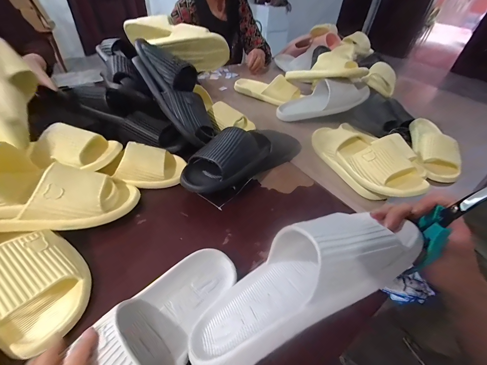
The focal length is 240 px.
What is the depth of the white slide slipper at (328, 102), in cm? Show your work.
Edges: (276, 109), (370, 91)
True size across the line of sight ~ 27.9 cm
Size in pixels = sqrt((370 - 276)**2 + (109 - 91)**2) = 96 px
Distance = focal length * true size / size in pixels = 240 * 27.9 / 96 = 69.8 cm
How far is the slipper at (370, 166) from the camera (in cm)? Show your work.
Edges: (314, 150), (425, 173)
True size across the line of sight ~ 25.6 cm
Size in pixels = sqrt((425 - 314)**2 + (173 - 150)**2) = 113 px
Distance = focal length * true size / size in pixels = 240 * 25.6 / 113 = 54.4 cm
